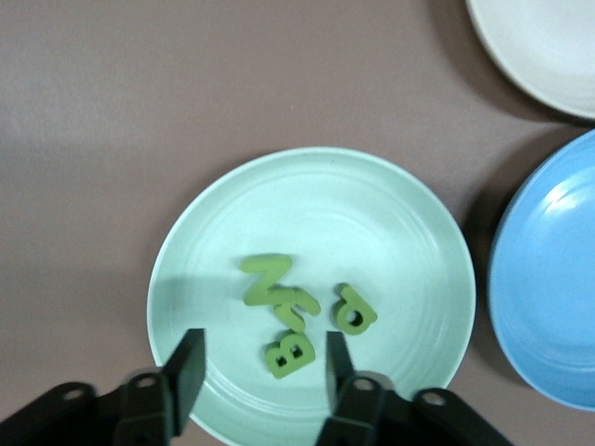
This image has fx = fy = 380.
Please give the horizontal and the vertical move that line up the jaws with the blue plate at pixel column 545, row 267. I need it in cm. right: 18.4 and up: 2.0
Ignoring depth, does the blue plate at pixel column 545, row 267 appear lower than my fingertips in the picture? no
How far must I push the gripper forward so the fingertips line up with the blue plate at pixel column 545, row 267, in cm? 9.5
